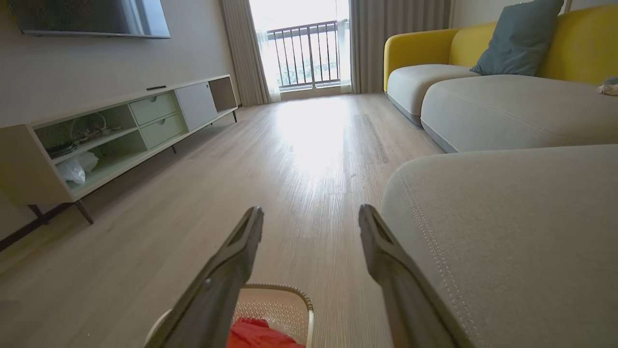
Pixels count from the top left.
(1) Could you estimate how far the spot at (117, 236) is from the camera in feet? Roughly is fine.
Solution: About 3 ft.
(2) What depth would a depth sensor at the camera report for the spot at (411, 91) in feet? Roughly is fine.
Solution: Approximately 6 ft.
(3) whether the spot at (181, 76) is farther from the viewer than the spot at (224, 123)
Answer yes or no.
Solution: No
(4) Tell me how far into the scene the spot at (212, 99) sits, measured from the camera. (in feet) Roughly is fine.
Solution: 7 ft from the camera.
